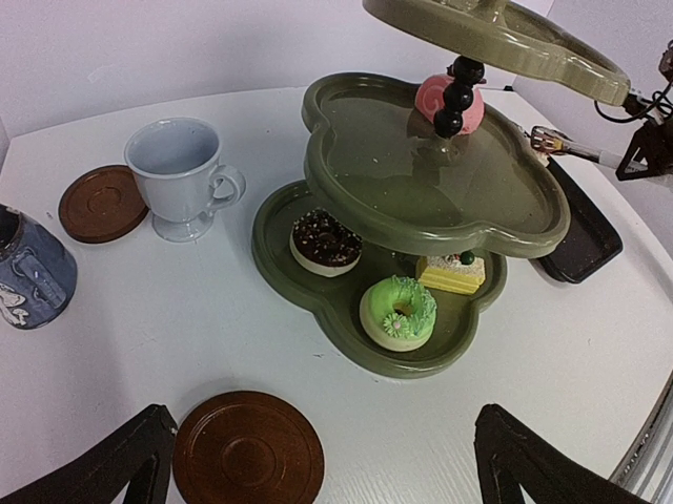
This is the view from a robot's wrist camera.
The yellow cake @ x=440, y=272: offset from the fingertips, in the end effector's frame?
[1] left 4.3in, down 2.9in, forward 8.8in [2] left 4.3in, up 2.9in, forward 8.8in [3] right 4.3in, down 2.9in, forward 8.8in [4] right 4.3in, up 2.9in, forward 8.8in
3

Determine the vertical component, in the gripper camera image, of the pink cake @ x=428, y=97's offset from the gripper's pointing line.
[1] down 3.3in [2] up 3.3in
2

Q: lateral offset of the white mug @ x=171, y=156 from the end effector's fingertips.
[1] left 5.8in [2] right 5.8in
1

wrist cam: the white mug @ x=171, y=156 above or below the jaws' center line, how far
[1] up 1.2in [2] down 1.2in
1

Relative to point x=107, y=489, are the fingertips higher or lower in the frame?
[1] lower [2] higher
2

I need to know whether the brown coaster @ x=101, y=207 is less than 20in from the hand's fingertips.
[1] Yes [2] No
1

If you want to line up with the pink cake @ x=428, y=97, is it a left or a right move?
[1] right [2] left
1

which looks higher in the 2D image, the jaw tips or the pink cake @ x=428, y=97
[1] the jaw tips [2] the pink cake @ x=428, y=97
2

